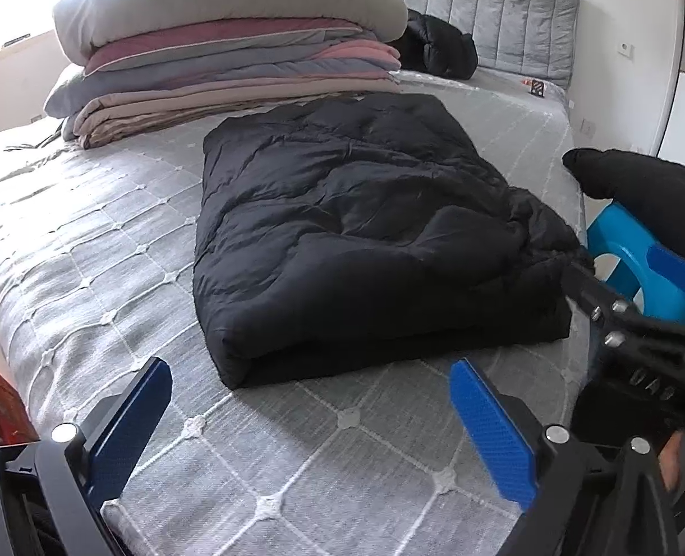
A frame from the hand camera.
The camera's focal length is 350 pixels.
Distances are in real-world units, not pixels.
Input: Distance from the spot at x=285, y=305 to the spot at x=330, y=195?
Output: Around 86 millimeters.
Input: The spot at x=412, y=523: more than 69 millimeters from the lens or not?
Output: Yes.
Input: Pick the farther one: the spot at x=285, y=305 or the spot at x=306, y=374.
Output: The spot at x=306, y=374.
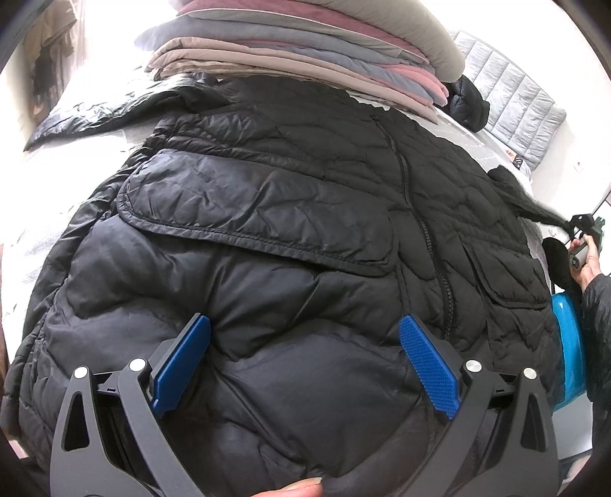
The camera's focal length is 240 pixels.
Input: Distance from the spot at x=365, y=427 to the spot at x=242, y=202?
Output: Around 137 millimeters.
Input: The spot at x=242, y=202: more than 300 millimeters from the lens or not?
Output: No.
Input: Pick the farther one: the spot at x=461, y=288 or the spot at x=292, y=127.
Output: The spot at x=292, y=127.
